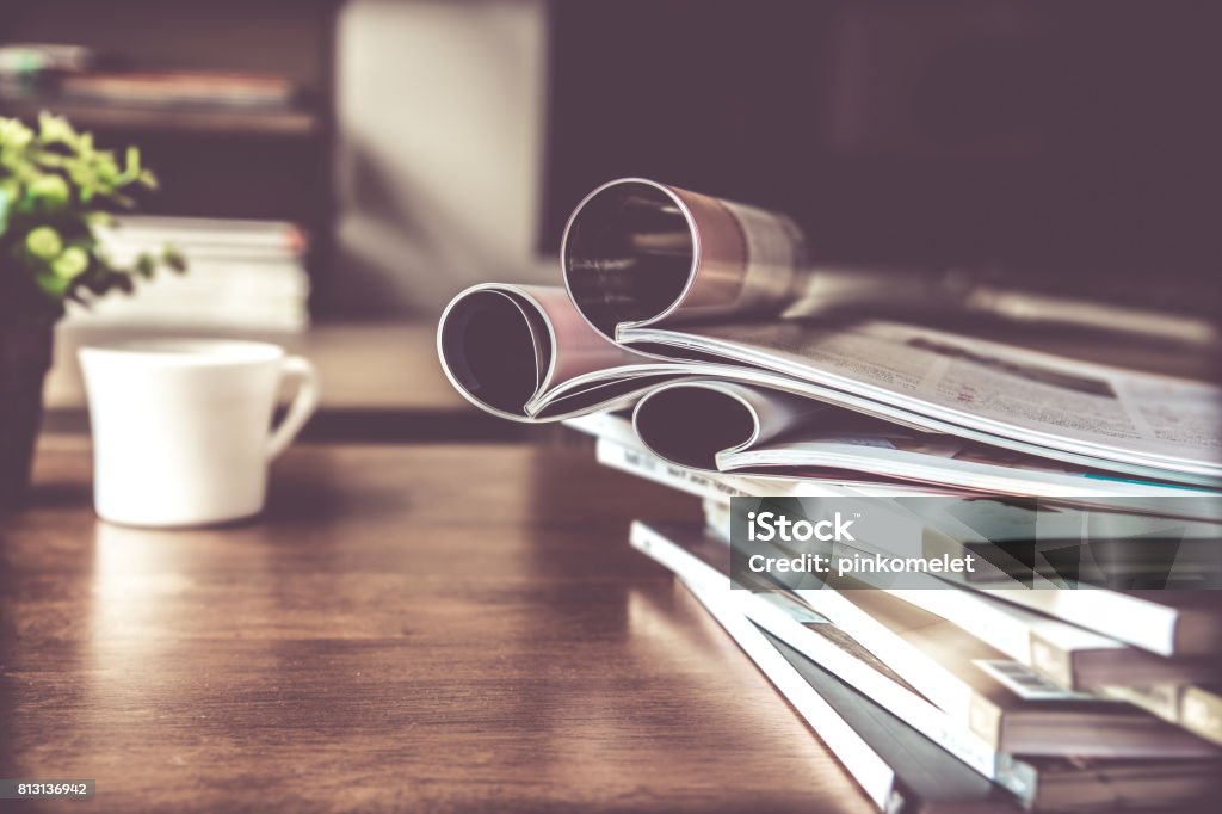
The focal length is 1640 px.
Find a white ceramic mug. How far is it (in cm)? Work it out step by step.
Position in the image: (190, 425)
Edges: (94, 460), (316, 382)
Apparent span = √((316 - 94)² + (460 - 382)²) = 235 px
Real span ≈ 11.1 cm
Depth = focal length × real span / apparent span = 1640 × 11.1 / 235 = 77.5 cm
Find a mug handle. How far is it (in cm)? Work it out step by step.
Position in the image: (297, 405)
Edges: (269, 460), (308, 359)
Apparent span = √((308 - 269)² + (460 - 359)²) = 108 px
Real span ≈ 5.5 cm
Depth = focal length × real span / apparent span = 1640 × 5.5 / 108 = 83.5 cm
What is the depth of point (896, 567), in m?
0.59
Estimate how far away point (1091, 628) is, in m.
0.53
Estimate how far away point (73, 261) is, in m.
0.79
